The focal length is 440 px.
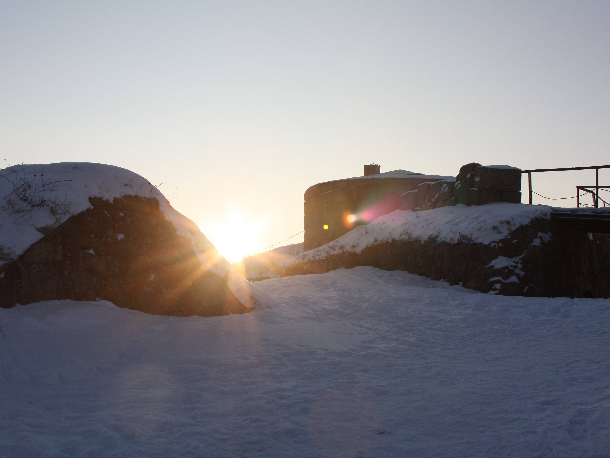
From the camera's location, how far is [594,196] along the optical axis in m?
12.4

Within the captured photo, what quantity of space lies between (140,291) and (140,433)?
129 inches

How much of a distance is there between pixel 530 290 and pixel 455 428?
7.75m

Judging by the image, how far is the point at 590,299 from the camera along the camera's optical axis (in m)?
7.96

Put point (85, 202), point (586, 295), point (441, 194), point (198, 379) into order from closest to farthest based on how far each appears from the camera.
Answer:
1. point (198, 379)
2. point (85, 202)
3. point (586, 295)
4. point (441, 194)

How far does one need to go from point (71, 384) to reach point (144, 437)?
1.44 m

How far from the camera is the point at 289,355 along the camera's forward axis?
16.8 ft

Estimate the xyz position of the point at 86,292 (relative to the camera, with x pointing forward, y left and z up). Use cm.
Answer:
(568, 282, -81)

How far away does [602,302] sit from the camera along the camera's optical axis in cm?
744

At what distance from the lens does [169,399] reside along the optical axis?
382cm

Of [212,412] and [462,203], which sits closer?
[212,412]

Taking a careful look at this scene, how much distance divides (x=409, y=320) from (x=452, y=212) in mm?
6457

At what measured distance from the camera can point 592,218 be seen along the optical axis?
413 inches

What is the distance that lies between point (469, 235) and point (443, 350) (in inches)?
239

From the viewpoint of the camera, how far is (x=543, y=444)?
2.83 m

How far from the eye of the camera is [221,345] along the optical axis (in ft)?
17.8

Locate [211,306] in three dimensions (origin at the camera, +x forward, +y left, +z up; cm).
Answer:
(670, 142, -117)

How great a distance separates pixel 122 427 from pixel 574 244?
1161cm

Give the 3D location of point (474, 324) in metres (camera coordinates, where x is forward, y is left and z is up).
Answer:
(6.78, -2.57, -1.45)

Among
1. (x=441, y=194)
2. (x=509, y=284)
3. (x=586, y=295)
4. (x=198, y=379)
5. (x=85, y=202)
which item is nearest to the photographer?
(x=198, y=379)

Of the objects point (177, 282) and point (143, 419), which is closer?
point (143, 419)

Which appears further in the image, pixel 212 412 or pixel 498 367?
pixel 498 367

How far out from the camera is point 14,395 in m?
3.80
